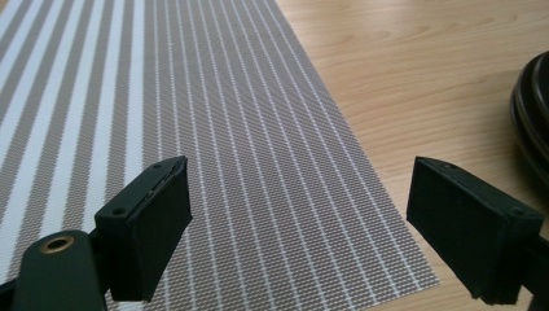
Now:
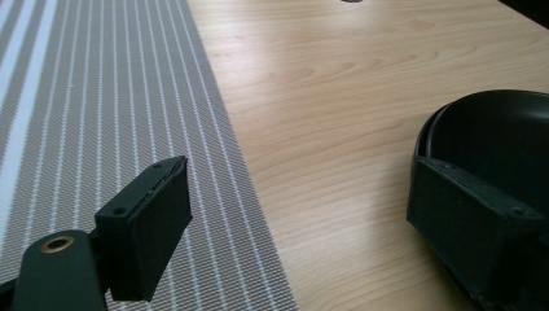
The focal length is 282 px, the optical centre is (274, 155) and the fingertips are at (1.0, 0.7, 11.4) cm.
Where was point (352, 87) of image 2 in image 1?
[431, 47]
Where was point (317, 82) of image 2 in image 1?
[395, 43]
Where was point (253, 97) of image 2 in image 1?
[336, 55]
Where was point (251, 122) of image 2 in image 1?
[338, 76]
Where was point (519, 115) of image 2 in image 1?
out of view
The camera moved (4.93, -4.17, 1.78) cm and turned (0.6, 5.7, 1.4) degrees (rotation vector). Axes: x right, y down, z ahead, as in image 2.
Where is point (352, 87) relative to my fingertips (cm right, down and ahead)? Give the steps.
Same point in image 1: (431, 47)
Lens distortion: small
Without the rotation = (431, 47) rotated by (-0.6, -5.7, -1.4) degrees = (393, 52)
Parallax in x = 393 - 352 = 41 px
Pixels from centre = 393 - 274 = 119 px
Depth = (focal length · move right - pixels from centre · move ahead) / parallax = (282 · 4.93 - 119 · 1.78) / 41 = (1390.26 - 211.82) / 41 = 1178.44 / 41 = 28.7 cm
Right of the camera = (x - centre x) · depth / focal length = (352 - 274) · 28.7 / 282 = 7.9 cm
Down from the camera = (y - centre y) · depth / focal length = (87 - 155) · 28.7 / 282 = -6.9 cm
From the fingertips = (right, down, depth) - fingertips = (7.9, -6.9, 28.7) - (1.0, 0.7, 11.4) = (6.9, -7.6, 17.3) cm
Is that point where the fingertips would close? no
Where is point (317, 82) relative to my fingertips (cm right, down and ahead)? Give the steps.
Same point in image 1: (395, 43)
Lens distortion: small
Without the rotation = (395, 43) rotated by (-0.6, -5.7, -1.4) degrees = (360, 48)
Parallax in x = 360 - 317 = 43 px
Pixels from centre = 360 - 274 = 86 px
Depth = (focal length · move right - pixels from centre · move ahead) / parallax = (282 · 4.93 - 86 · 1.78) / 43 = (1390.26 - 153.08) / 43 = 1237.18 / 43 = 28.8 cm
Right of the camera = (x - centre x) · depth / focal length = (317 - 274) · 28.8 / 282 = 4.4 cm
Down from the camera = (y - centre y) · depth / focal length = (82 - 155) · 28.8 / 282 = -7.5 cm
From the fingertips = (right, down, depth) - fingertips = (4.4, -7.5, 28.8) - (1.0, 0.7, 11.4) = (3.4, -8.2, 17.4) cm
Is that point where the fingertips would close? no
